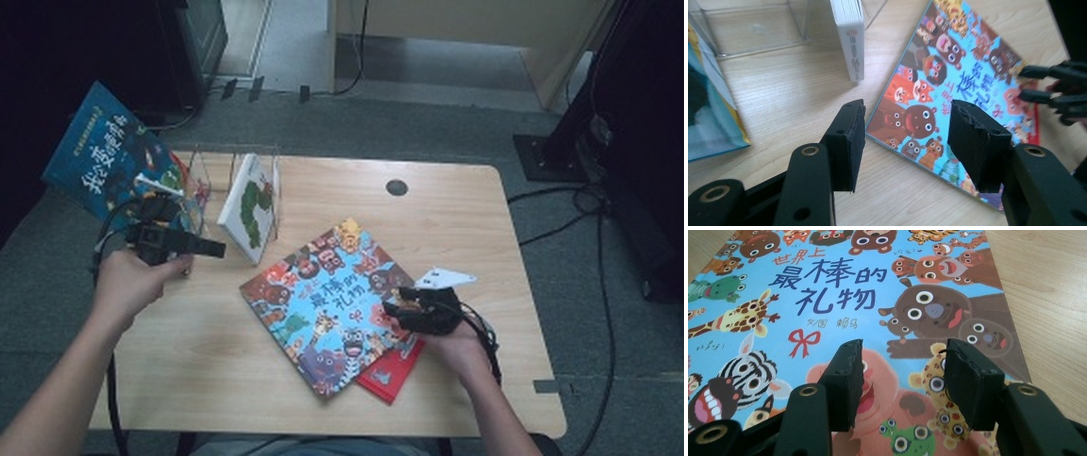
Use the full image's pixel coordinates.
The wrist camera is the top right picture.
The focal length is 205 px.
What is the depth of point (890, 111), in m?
0.23
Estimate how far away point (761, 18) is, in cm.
21.2
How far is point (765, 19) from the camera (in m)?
0.21
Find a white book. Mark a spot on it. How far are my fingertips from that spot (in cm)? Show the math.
Where the fingertips would meet: at (906, 124), depth ~ 11.2 cm
White book: at (850, 37), depth ~ 12.8 cm
Forward = object depth - fingertip depth = 12.8 - 11.2 = 1.6 cm
Right of the fingertips ~ -3.3 cm
Down from the fingertips ~ -5.4 cm
Total distance = sqrt(forward**2 + right**2 + down**2) = sqrt(1.6**2 + (-3.3)**2 + (-5.4)**2) = 6.5 cm
